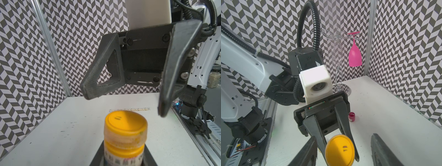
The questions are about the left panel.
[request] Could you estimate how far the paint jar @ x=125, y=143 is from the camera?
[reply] Approx. 5.7 cm.
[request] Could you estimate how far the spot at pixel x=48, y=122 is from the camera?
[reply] Approx. 50.4 cm.
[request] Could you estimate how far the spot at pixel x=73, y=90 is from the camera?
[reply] Approx. 76.8 cm.
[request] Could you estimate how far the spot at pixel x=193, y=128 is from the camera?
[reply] Approx. 32.5 cm.
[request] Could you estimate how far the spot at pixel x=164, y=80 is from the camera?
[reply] Approx. 5.9 cm.
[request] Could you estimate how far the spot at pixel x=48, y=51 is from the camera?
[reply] Approx. 62.6 cm.
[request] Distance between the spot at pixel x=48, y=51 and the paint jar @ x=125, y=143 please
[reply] Approx. 72.7 cm.
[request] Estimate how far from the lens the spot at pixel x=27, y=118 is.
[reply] Approx. 47.1 cm.
